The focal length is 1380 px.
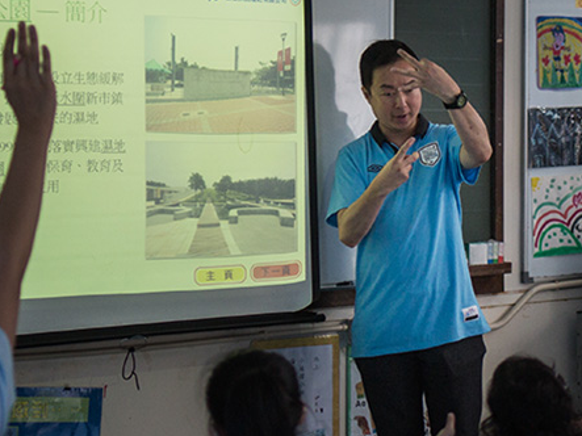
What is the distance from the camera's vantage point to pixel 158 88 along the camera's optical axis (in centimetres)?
465

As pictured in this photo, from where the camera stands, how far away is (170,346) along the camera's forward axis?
4.76 metres

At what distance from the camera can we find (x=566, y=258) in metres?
5.61

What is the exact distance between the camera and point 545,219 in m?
5.54

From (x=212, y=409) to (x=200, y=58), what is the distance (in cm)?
246

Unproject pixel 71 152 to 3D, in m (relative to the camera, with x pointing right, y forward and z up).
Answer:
(-0.69, 4.54, 0.20)

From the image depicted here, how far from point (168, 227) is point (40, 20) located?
2.54ft

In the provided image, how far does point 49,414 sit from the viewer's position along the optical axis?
456cm

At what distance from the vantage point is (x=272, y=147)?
484cm

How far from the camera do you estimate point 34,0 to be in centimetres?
446

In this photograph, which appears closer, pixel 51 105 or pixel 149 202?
pixel 51 105

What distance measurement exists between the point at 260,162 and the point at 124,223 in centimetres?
53

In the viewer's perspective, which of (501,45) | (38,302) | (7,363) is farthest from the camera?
(501,45)

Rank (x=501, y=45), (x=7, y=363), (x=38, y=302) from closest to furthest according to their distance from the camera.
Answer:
(x=7, y=363) → (x=38, y=302) → (x=501, y=45)

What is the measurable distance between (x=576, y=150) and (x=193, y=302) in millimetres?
1799

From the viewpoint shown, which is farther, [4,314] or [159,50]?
[159,50]

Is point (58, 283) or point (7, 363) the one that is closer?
point (7, 363)

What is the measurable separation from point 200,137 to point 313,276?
64 centimetres

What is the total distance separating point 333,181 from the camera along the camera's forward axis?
492 cm

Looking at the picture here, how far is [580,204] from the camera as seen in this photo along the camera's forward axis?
5620mm

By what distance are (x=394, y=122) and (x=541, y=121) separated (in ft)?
4.00

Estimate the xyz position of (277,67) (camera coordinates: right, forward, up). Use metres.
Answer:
(-0.04, 4.84, 0.52)

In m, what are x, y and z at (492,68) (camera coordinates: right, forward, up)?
(0.78, 5.35, 0.58)
